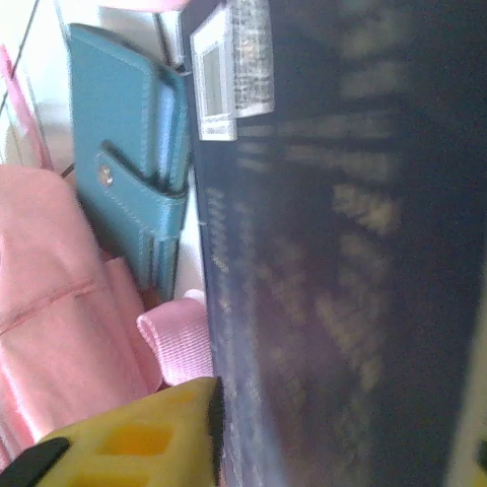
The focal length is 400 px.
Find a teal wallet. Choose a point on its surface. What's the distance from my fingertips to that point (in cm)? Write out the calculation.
Where the fingertips would meet: pixel (261, 395), depth: about 9.3 cm
Teal wallet: pixel (126, 172), depth: about 16.3 cm
Ahead = object depth - fingertip depth = 16.3 - 9.3 = 7.0 cm
Right of the fingertips: about -5.4 cm
Down from the fingertips: about -6.5 cm
Straight-line distance = sqrt(ahead^2 + right^2 + down^2) = sqrt(7.0^2 + (-5.4)^2 + (-6.5)^2) = 11.0 cm
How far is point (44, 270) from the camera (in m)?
0.178
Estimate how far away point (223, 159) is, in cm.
12.6
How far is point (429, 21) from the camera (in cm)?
7.5
